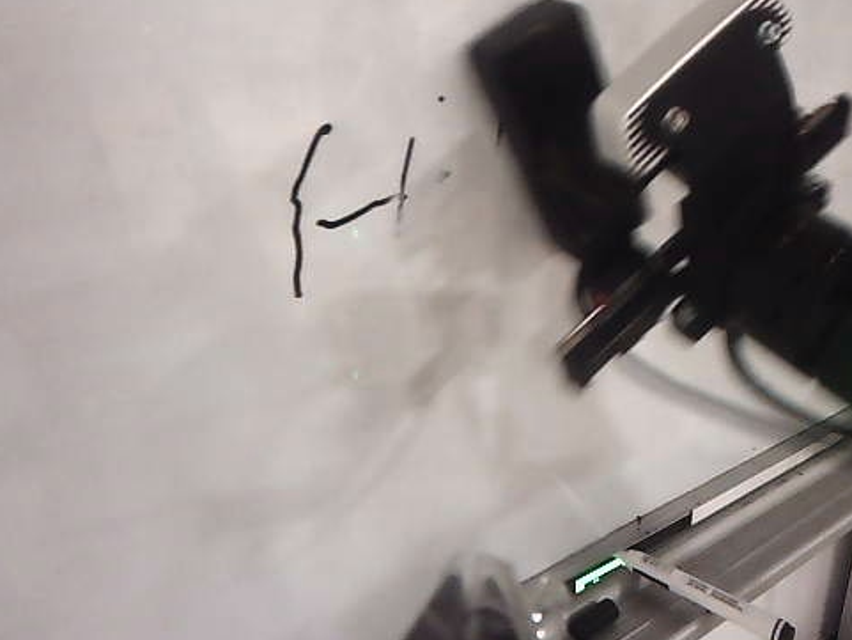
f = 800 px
[request] Suppose you trimmed away the left half of the picture. Would most of the whiteboard near <176, 456> remain?
a) yes
b) no
[reply] b
[request] To push the whiteboard near <176, 456> off the farther of the photo's left and right edges, which side of it do I poke, right or left?
a) left
b) right
[reply] a
[request] Shove the black marker strokes near <333, 224> away from the black eraser near <537, 91>: does it go left or right in this picture?
a) right
b) left
[reply] b
[request] Which edge should a side-to-side scan start from, right or left, if the black eraser near <537, 91> is meant to come after the black marker strokes near <333, 224>?
a) left
b) right
[reply] a
